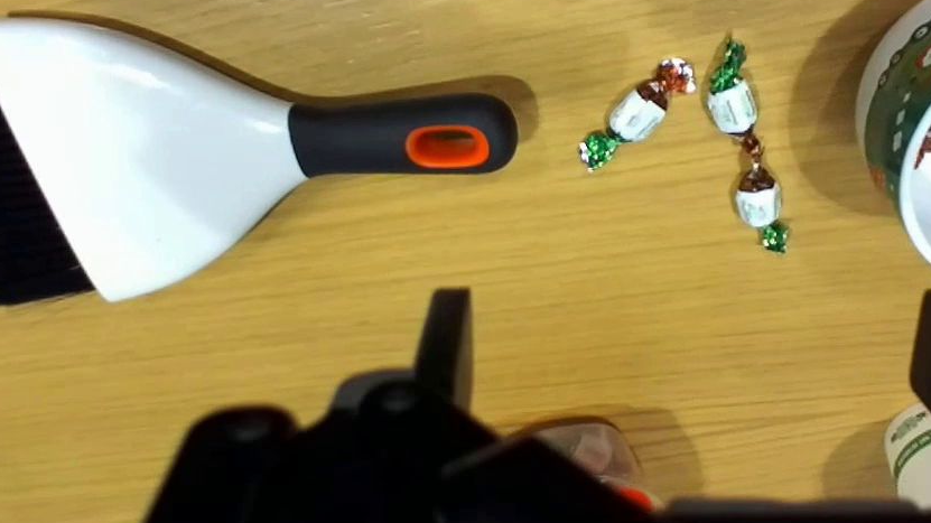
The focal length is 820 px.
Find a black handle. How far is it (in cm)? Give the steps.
Location: (438, 133)
Endpoints: (291, 136), (517, 132)
Span in pixels = √((517 − 291)² + (136 − 132)²) = 226 px
Real span ≈ 10.1 cm
Depth = focal length × real span ÷ span in pixels = 820 × 10.1 ÷ 226 = 36.6 cm
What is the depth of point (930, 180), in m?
0.38
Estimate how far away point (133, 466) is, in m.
0.51
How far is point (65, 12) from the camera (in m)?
0.36
